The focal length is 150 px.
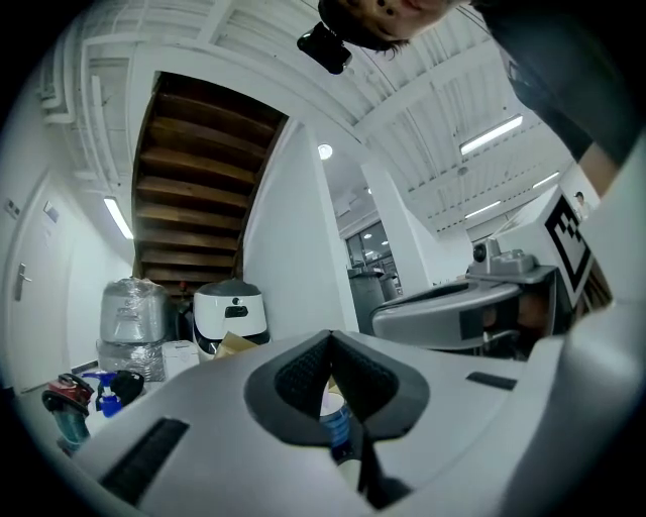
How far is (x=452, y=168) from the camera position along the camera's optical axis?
79.60 inches

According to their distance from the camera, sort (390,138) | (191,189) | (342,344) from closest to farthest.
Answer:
(342,344)
(191,189)
(390,138)

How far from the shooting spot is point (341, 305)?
680 mm

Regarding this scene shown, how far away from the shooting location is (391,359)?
0.06 metres

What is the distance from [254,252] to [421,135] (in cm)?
264.2

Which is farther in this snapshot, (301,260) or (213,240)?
(213,240)

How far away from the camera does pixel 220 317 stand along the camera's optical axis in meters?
0.83

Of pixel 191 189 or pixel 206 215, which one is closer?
pixel 191 189

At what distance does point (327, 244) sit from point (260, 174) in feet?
3.79

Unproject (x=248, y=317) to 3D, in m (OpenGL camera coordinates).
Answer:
(-0.534, -0.431, -0.965)

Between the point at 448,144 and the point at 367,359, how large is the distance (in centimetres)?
296.6

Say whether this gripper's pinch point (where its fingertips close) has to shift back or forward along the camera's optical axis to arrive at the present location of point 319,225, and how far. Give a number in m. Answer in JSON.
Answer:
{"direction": "forward", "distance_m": 0.732}

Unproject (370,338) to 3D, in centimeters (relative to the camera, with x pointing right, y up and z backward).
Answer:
(3.0, -5.3, -8.9)

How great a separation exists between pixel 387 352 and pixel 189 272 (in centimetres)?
223.6

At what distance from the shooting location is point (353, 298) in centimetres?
96.9

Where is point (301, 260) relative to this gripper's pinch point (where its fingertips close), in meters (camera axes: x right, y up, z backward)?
(-0.154, 0.032, -0.834)

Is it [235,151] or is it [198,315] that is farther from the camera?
[235,151]

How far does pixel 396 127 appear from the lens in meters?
1.43

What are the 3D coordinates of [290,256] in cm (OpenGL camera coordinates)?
(-24.2, -0.3, -105.3)

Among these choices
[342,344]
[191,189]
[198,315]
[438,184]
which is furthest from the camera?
[438,184]

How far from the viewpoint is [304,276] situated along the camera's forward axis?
2.970 feet

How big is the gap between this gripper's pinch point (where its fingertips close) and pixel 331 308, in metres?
0.65

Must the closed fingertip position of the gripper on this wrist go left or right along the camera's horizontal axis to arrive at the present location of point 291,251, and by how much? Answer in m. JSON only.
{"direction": "left", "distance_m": 0.242}

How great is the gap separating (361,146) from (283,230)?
1.25 meters

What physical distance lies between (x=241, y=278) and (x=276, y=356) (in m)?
2.28

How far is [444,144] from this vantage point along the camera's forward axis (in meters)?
1.61

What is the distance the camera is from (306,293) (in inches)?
34.53
